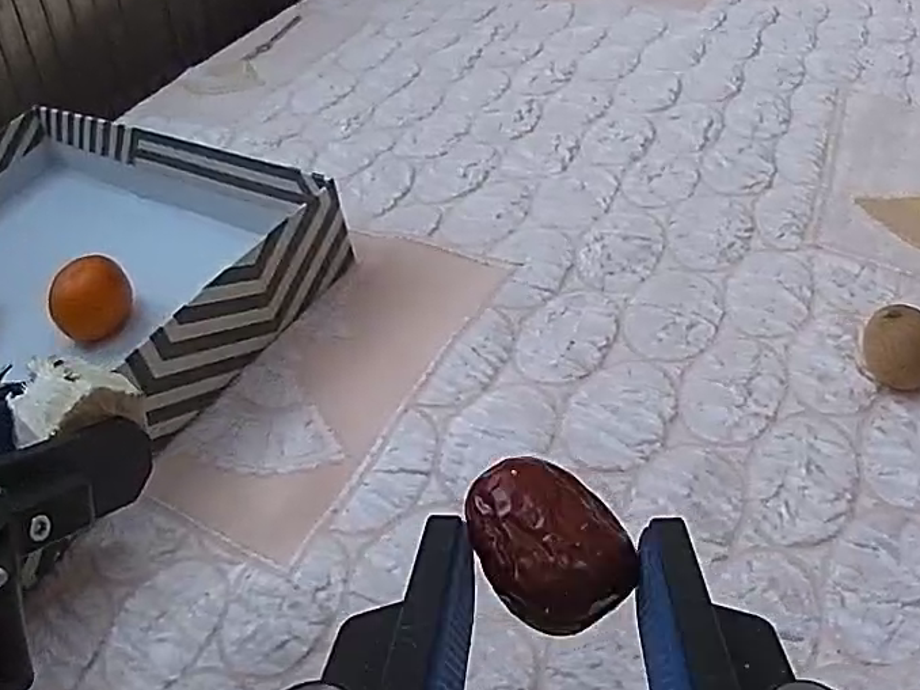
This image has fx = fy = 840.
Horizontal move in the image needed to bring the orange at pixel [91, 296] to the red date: right.
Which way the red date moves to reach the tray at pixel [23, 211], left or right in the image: left.
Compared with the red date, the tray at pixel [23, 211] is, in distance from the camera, farther.
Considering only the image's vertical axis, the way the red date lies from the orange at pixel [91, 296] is down.
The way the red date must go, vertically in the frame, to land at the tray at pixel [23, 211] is up.
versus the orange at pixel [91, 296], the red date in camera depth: closer
